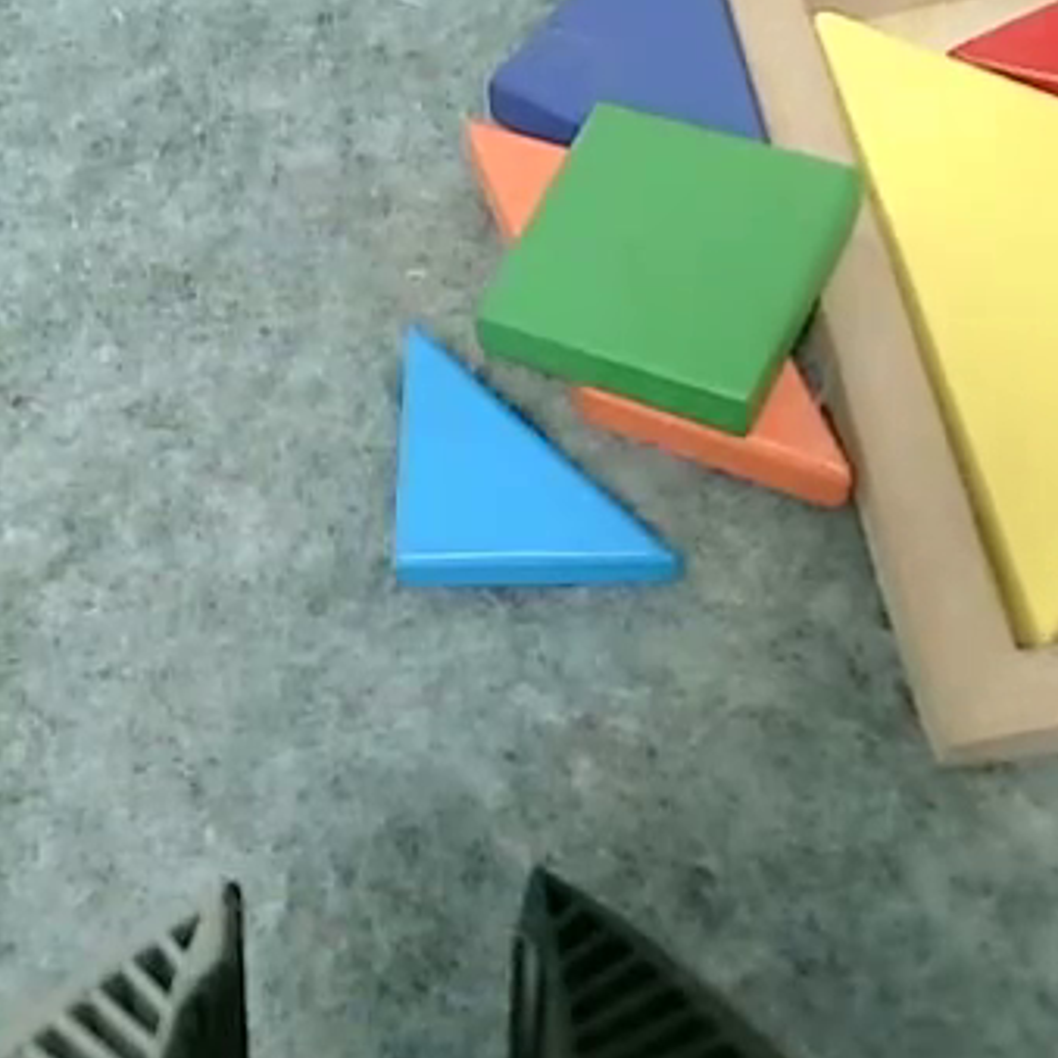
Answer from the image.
If this picture were rotated 180 degrees, would the blue triangle end up to the left or right of the green square? Right.
If the photo is cropped starting at the lower edge, would the blue triangle be removed before the green square? Yes.
Moving the center of a region of interest from the green square over to the blue triangle, is the horizontal move to the right or left? Left.
Once the picture is rotated 180 degrees, which would have the larger top-origin y pixel value, the blue triangle or the green square? The green square.
